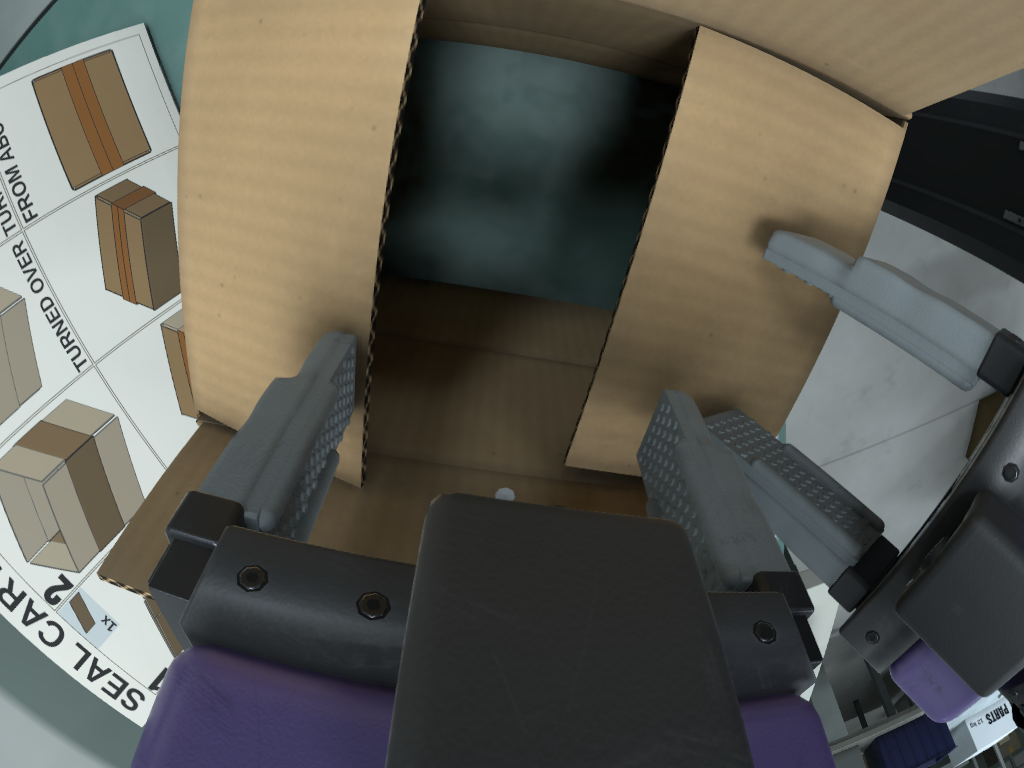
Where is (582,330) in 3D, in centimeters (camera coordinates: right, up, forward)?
(4.6, 3.5, 32.7)

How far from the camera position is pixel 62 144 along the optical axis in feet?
0.690

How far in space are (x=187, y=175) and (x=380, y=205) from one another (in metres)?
0.079

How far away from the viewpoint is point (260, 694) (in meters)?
0.047

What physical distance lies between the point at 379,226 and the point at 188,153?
8.0 cm

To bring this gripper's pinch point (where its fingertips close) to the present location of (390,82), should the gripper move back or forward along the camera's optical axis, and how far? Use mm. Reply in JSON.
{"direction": "back", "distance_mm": 49}

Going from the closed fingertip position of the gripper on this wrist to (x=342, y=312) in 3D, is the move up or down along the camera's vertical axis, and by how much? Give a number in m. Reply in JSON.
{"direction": "up", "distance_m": 0.026}

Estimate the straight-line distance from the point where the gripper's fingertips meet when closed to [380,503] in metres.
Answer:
0.060

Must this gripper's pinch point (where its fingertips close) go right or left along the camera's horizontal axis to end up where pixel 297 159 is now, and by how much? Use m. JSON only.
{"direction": "left", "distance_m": 0.059}

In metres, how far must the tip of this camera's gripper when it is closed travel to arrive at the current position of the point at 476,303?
0.186

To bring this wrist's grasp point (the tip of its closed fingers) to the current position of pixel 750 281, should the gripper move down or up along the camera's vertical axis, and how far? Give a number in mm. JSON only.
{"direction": "up", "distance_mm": 40}

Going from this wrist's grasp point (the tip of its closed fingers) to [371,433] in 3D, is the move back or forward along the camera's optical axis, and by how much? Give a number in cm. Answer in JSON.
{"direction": "forward", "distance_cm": 4.7}

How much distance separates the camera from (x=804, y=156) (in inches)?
5.33

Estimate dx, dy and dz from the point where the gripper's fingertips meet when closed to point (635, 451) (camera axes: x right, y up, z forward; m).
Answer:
(0.051, -0.022, 0.038)

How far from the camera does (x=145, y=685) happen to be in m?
0.254

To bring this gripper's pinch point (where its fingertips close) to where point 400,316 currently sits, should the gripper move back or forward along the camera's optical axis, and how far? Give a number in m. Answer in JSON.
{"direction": "forward", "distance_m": 0.143}

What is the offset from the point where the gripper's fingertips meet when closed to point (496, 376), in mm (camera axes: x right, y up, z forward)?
(-6, 9, 104)

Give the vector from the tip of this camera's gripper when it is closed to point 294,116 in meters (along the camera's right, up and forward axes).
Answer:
(-0.059, 0.079, -0.038)

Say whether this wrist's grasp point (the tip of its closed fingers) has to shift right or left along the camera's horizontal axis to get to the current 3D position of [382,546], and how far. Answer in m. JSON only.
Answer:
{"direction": "left", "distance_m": 0.040}

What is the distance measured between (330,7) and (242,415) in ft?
0.484
